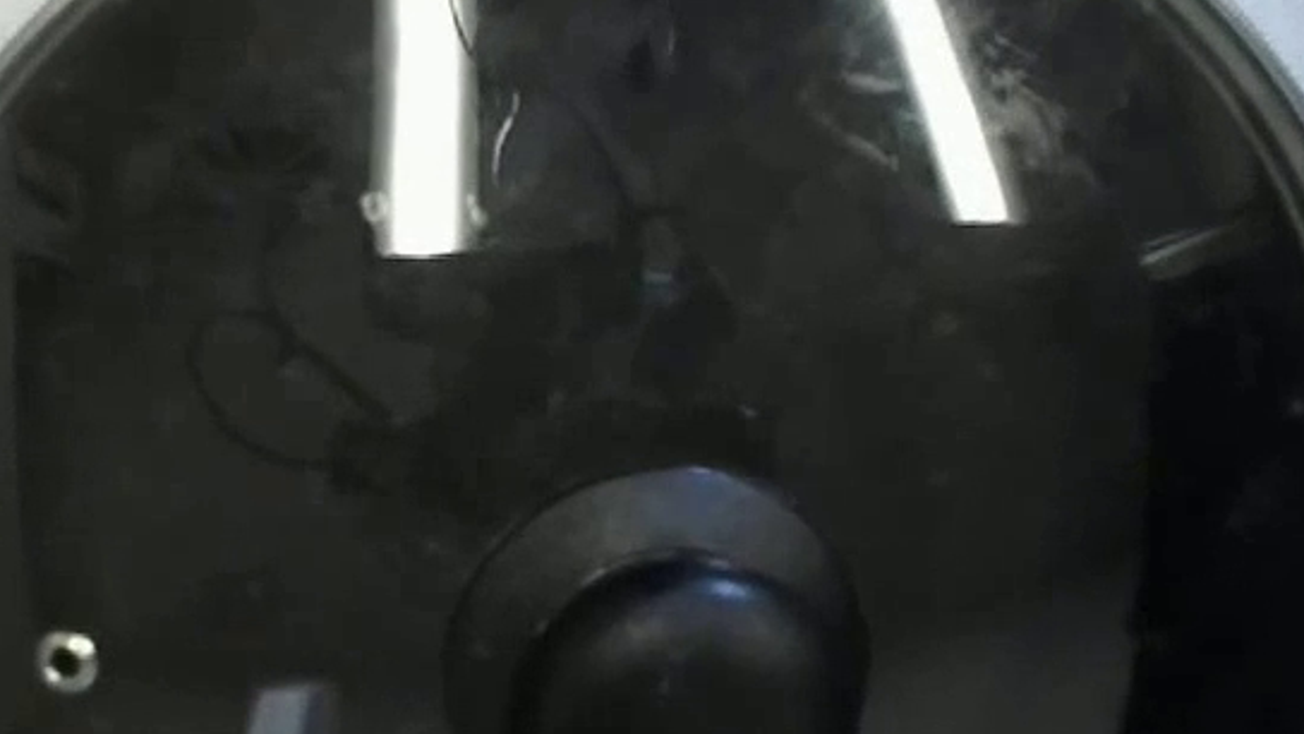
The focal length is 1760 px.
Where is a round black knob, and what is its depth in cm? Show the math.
Location: (653, 646)
Endpoints: (457, 726), (861, 633)
Span in pixels = sqrt((861 - 457)^2 + (726 - 633)^2) = 415 px
Physical span: about 5.1 cm
Distance from the camera = focal length * physical span / span in pixels = 1760 * 5.1 / 415 = 21.6 cm
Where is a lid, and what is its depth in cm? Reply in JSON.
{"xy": [631, 317], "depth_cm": 25.9}
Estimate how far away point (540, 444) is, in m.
0.264
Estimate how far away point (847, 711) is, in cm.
21.5
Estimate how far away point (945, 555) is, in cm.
26.8
